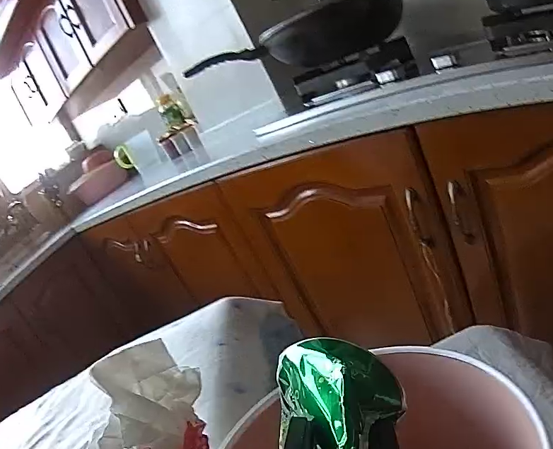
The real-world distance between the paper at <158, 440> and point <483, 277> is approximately 640 mm.
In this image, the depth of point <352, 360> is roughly 119 mm.
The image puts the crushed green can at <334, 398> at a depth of 110 mm.
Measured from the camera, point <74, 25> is 1331 mm away.
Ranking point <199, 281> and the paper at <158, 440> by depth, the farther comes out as point <199, 281>.
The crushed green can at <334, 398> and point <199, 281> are 1114 mm apart.
